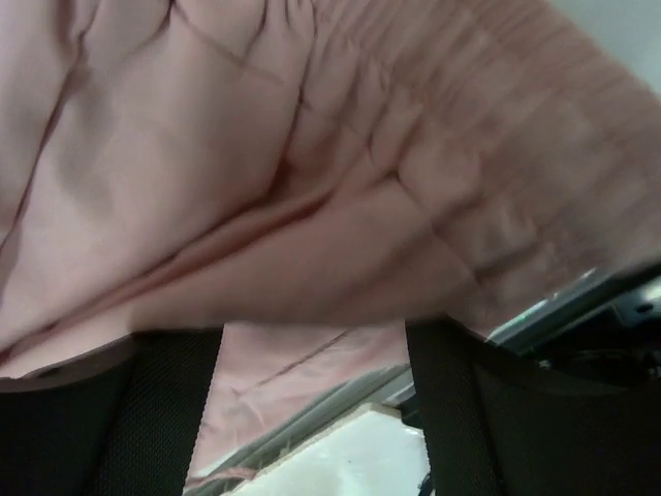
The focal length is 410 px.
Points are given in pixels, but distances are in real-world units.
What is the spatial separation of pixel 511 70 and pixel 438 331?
0.068 m

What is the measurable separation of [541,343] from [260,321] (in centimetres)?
13.4

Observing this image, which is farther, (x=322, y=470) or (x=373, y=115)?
(x=322, y=470)

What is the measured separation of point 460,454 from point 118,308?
0.115m

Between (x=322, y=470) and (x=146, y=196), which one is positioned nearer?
(x=146, y=196)

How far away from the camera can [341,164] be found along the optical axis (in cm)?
11.7

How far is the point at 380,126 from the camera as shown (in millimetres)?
111

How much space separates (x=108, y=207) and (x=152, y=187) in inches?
0.70

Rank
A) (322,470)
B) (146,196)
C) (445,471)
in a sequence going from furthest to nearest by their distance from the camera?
(322,470) → (146,196) → (445,471)

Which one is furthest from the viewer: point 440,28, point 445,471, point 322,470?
point 322,470

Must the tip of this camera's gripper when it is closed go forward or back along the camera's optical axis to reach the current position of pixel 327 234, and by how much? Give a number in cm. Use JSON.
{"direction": "back", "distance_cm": 2.9}

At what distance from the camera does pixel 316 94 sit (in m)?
0.107

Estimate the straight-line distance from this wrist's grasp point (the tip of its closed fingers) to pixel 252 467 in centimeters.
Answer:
26.1

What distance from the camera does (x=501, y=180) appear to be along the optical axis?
0.112 m

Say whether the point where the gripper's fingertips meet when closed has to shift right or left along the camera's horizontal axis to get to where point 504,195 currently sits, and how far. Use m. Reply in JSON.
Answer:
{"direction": "right", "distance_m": 0.055}

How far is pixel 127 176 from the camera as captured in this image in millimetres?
117

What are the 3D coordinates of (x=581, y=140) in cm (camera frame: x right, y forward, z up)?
(6.6, 10.5, 3.0)

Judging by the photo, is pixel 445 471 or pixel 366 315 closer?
pixel 445 471

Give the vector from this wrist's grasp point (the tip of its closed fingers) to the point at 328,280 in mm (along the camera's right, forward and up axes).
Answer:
(6, -26, 9)

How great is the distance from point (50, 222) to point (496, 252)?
13.9 centimetres

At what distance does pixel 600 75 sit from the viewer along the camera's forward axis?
10.1 cm

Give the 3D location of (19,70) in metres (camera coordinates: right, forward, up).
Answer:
(-0.079, 0.101, 0.046)

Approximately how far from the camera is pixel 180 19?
95 millimetres

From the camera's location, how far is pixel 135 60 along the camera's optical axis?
102mm

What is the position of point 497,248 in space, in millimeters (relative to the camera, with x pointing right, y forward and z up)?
(49, 119, 2)

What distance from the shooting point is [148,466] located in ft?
0.239
